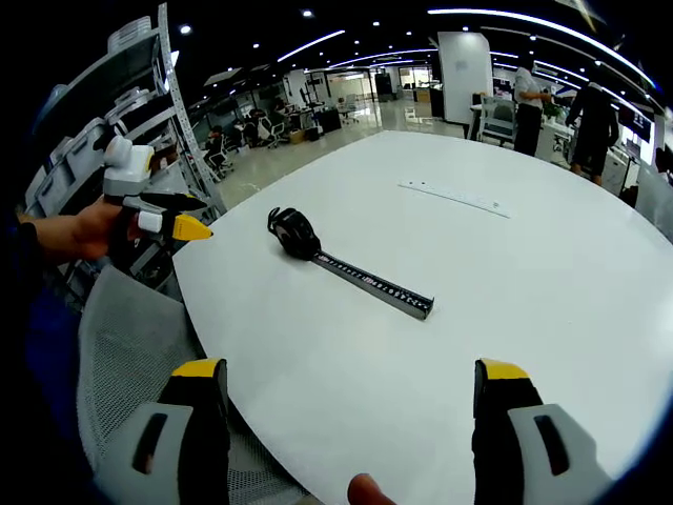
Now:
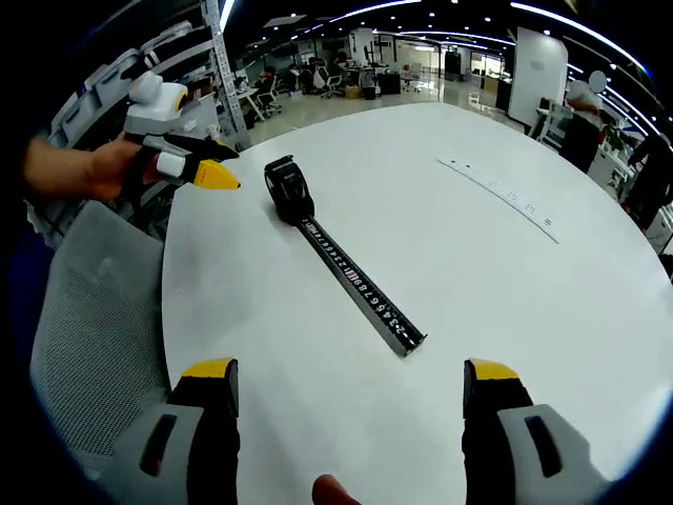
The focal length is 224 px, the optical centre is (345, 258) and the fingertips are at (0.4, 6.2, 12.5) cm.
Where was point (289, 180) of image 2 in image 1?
[302, 225]
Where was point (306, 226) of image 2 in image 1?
[319, 258]
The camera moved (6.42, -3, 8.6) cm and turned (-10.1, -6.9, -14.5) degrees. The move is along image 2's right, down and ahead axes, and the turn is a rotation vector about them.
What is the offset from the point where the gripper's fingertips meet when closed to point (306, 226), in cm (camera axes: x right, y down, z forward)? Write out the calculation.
Match in image 1: (319, 258)
Lens distortion: small
Without the rotation = (319, 258) rotated by (10.1, 6.9, 14.5) degrees = (352, 215)
Parallax in x = 352 - 306 = 46 px
Pixels from centre = 352 - 345 = 7 px
Depth = (focal length * move right - pixels from centre * move ahead) / parallax = (224 * 6.42 - 7 * 8.6) / 46 = (1438.08 - 60.2) / 46 = 1377.88 / 46 = 30.0 cm
Right of the camera = (x - centre x) * depth / focal length = (306 - 345) * 30.0 / 224 = -5.2 cm
Down from the camera = (y - centre y) * depth / focal length = (226 - 258) * 30.0 / 224 = -4.3 cm
Offset = (right, down, depth) - fingertips = (-5.2, -4.3, 30.0) - (0.4, 6.2, 12.5) = (-5.6, -10.5, 17.5) cm
Between the fingers? no
